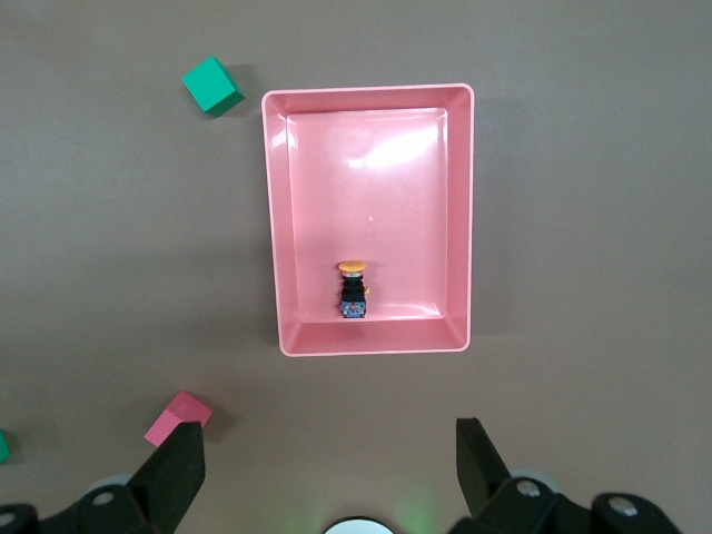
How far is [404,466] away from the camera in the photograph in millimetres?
693

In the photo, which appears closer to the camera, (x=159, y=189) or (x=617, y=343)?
(x=159, y=189)

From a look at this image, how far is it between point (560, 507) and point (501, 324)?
1.847 ft

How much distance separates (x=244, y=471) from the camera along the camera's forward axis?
699mm

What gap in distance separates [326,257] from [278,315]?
12.5cm

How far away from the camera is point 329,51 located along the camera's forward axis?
560mm

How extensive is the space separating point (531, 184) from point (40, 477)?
0.900 metres

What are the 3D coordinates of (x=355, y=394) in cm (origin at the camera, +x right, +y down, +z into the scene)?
(-0.5, 19.5, 66.7)

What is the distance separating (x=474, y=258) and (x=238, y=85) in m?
0.402

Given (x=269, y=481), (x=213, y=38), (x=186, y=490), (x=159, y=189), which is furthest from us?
(x=269, y=481)

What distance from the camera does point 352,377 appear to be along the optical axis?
661mm

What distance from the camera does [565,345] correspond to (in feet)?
2.112

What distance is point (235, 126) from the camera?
582 mm

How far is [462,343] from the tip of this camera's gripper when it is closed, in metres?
0.410

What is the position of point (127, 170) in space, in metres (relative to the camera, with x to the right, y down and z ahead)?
(-0.323, -0.137, 0.597)

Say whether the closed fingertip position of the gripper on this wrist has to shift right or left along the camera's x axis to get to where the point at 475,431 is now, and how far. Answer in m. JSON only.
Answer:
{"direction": "right", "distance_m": 0.048}

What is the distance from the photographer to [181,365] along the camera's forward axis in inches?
25.98

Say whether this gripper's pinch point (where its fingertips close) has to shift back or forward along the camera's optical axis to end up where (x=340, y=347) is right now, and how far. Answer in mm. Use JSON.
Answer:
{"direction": "forward", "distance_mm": 397}

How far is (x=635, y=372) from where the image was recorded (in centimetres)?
65.2

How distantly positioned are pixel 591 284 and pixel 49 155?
79.0 centimetres

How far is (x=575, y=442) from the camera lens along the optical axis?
2.229 feet

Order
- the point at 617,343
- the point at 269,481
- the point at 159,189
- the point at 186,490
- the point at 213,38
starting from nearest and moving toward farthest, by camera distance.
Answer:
the point at 186,490, the point at 213,38, the point at 159,189, the point at 617,343, the point at 269,481

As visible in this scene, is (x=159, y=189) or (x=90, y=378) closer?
(x=159, y=189)

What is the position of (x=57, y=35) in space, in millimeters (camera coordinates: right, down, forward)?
(-394, -306, 559)

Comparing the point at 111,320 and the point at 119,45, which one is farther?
the point at 111,320

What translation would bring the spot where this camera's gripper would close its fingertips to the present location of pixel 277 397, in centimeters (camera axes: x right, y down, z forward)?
(-11.5, 14.1, 50.5)

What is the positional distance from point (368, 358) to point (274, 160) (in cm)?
32.1
